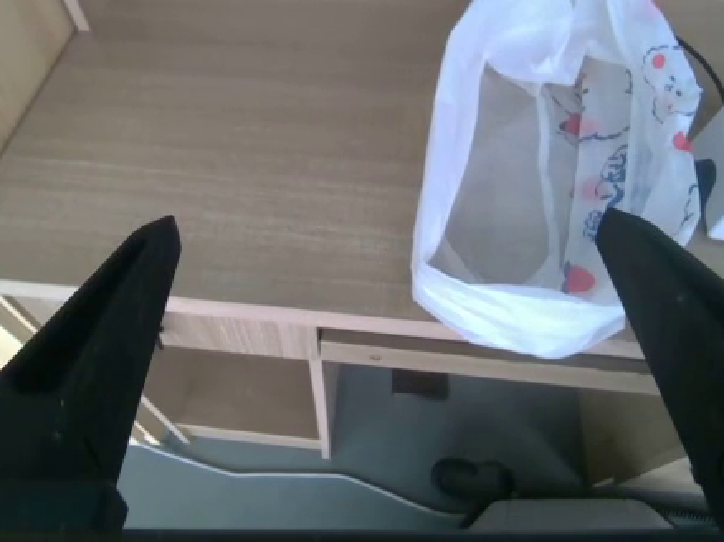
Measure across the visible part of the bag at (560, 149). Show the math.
True size: about 19.3 cm
Edge pixels: (430, 129), (693, 170)
Size in pixels = sqrt((693 - 430)^2 + (170 - 129)^2) = 266 px
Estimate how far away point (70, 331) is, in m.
0.091
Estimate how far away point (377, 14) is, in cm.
63.5
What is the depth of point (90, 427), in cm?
8.6
